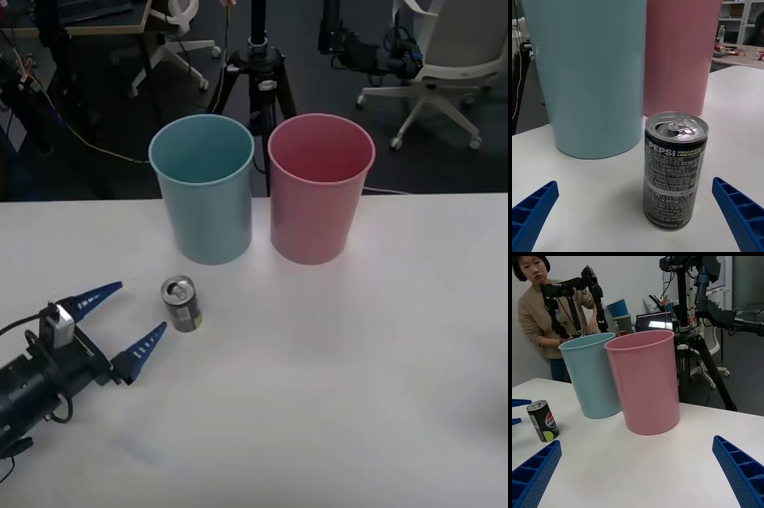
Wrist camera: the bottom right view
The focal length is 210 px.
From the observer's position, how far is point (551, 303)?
1.105 metres

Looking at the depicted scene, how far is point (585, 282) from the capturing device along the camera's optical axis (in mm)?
1153

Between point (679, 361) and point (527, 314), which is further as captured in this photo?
point (527, 314)

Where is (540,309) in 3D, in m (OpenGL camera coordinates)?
(-0.646, 0.486, -1.368)

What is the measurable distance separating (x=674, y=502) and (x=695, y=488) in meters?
0.043

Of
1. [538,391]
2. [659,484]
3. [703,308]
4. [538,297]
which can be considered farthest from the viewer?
[538,297]

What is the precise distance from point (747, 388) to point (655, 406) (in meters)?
1.961

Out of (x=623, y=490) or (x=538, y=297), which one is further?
(x=538, y=297)

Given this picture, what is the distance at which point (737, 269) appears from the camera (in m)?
4.707

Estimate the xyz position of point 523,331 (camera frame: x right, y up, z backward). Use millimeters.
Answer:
(-820, 359, -1461)

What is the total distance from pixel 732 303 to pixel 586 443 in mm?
5448

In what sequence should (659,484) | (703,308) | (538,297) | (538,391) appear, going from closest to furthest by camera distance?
(659,484) < (703,308) < (538,391) < (538,297)

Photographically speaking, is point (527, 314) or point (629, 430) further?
point (527, 314)

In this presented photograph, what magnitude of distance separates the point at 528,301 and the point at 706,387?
6.138 feet

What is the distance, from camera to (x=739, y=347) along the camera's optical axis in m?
3.393

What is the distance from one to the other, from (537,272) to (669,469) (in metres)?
1.350

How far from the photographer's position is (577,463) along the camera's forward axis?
1.477 ft

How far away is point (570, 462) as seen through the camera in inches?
18.01

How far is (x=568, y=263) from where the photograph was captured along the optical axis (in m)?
1.760

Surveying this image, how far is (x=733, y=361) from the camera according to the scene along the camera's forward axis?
287.4 centimetres

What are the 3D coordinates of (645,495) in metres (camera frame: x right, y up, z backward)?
(0.013, -0.196, -0.352)

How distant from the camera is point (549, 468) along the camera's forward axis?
12.5 centimetres

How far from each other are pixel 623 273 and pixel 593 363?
208.9 cm
